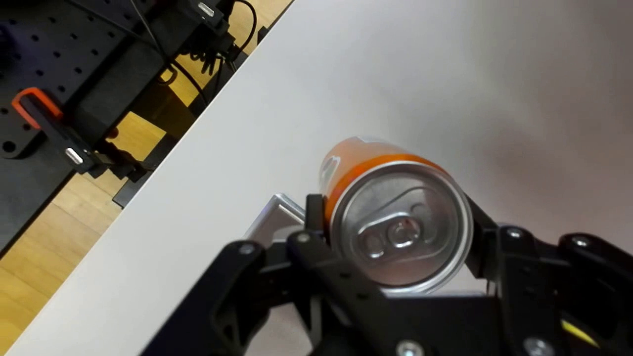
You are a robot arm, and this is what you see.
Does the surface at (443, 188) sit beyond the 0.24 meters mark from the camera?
No
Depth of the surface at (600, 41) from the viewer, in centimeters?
It's about 48.1 centimeters away.
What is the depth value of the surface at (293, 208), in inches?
It's roughly 15.3 inches from the lens.
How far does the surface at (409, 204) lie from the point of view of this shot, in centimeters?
The surface at (409, 204) sits about 14.5 centimeters away.
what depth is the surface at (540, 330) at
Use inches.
2.9 inches.
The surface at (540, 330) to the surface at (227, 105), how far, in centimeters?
35.4 centimeters or so.
